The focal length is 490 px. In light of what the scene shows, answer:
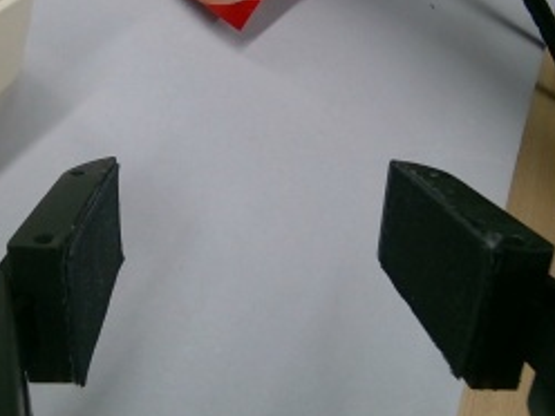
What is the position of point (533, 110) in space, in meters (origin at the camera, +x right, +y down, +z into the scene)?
(0.151, -0.059, 0.313)

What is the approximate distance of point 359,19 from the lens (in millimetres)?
284

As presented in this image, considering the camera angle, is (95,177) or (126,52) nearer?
(95,177)

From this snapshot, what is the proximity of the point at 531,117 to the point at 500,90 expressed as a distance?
23mm

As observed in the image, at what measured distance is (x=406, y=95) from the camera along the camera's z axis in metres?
0.269

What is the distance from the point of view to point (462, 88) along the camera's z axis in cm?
29.4

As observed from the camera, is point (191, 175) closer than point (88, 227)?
No

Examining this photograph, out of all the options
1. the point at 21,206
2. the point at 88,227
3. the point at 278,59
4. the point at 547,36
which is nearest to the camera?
the point at 88,227

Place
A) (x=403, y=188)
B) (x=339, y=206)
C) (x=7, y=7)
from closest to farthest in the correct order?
(x=403, y=188) < (x=7, y=7) < (x=339, y=206)

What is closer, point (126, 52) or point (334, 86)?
point (126, 52)

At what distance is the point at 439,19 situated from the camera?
320 mm

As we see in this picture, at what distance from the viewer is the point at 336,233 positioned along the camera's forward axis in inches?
8.12

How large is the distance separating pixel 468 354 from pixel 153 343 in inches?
3.98

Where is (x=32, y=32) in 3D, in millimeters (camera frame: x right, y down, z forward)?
(-101, -73, 185)

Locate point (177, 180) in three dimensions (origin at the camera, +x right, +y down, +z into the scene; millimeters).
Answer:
(-39, -11, 184)

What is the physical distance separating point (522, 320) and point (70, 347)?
6.9cm

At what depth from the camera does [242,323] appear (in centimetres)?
17.1

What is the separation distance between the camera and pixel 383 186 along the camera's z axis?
23.0cm

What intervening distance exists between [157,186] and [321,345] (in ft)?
0.272

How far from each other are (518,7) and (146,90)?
300 millimetres

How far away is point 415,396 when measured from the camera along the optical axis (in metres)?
0.188

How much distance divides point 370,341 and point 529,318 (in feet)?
0.375

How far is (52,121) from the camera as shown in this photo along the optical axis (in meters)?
0.172
